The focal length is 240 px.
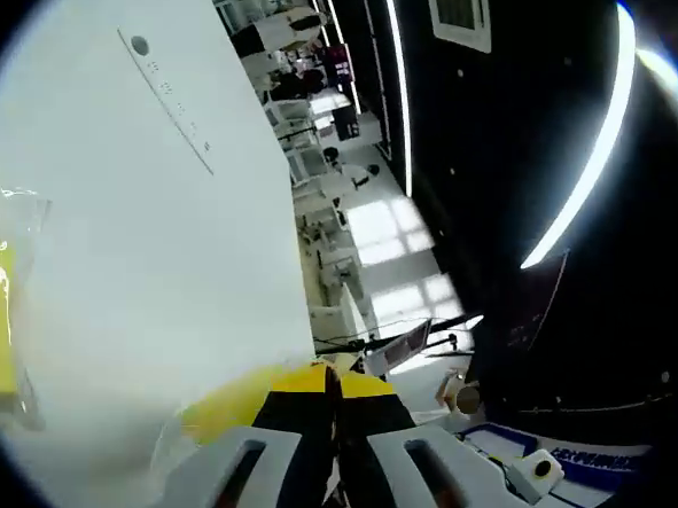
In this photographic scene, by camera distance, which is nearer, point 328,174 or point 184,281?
point 184,281

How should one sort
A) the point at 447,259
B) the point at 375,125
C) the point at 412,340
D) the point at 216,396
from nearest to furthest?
the point at 216,396, the point at 412,340, the point at 447,259, the point at 375,125

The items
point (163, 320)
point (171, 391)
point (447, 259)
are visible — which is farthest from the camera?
point (447, 259)

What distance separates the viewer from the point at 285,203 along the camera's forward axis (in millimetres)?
756

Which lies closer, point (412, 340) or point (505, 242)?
point (412, 340)

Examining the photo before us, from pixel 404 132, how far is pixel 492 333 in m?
4.421

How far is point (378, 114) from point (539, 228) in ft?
18.117

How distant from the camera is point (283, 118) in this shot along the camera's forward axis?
238.5cm

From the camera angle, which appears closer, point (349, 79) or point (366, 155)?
point (349, 79)

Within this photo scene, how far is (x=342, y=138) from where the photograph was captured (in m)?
3.376

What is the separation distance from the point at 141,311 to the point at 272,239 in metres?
0.407

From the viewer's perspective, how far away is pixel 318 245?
468.5cm

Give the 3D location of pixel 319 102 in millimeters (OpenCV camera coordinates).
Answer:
(-531, -4321, 5965)

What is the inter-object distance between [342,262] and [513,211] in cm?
351.5

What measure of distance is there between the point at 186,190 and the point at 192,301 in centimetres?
13.7

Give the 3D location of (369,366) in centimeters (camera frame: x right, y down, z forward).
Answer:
(10.1, 36.1, 72.1)

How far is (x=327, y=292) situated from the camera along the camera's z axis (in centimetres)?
488.3

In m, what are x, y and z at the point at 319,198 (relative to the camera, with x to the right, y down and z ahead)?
(-0.307, -0.872, 3.782)

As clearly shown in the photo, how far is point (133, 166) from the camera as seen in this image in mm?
161

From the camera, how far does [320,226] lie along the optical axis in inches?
178.00

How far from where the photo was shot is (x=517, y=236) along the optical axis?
96.81 inches

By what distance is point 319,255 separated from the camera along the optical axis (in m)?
5.341

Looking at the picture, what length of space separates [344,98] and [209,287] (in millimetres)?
7297
